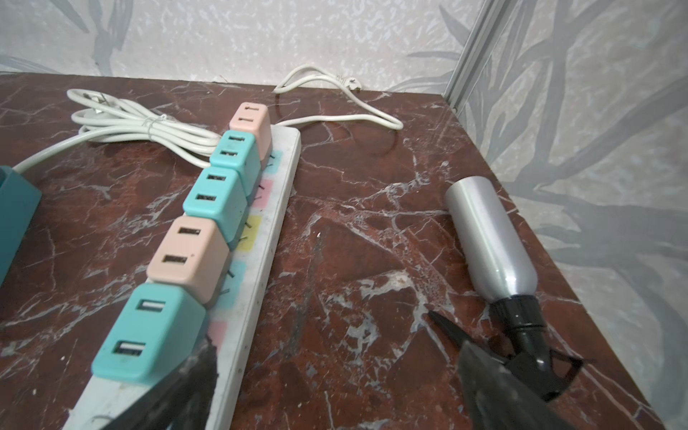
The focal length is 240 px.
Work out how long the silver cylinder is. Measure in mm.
112 mm
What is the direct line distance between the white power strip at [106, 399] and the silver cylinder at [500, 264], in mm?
276 mm
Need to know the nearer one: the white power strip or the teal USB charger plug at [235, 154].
the white power strip
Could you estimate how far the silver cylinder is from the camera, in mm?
200 mm
